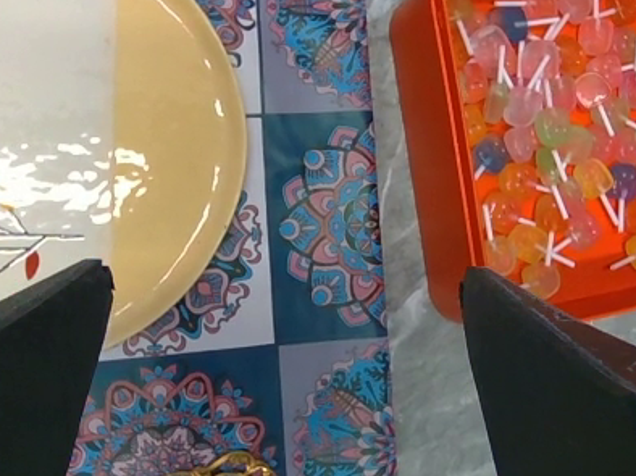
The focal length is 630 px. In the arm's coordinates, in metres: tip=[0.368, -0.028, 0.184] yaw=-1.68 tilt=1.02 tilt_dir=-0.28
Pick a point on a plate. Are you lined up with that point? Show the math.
Plate: at (18, 108)
Where the gripper would land if lowered vertically: (206, 277)
Gap right in the image ≈ -0.089 m
Gap up in the image ≈ 0.075 m
Image right, in the arm's axes = (cos(yaw), sin(yaw)) = (cos(-1.68), sin(-1.68)) = (-0.109, -0.994)
Image up, in the arm's axes = (-sin(yaw), cos(yaw)) = (0.994, -0.109)
Move = gap right * image right + gap up * image up = -0.089 * (-0.109, -0.994) + 0.075 * (0.994, -0.109) = (0.084, 0.080) m
Goal = tip + move = (0.368, -0.028) + (0.084, 0.080) = (0.452, 0.052) m
Distance to move = sqrt(0.084^2 + 0.080^2) = 0.116 m
Lined up (within 0.02 m)? 0.116 >= 0.02, so no
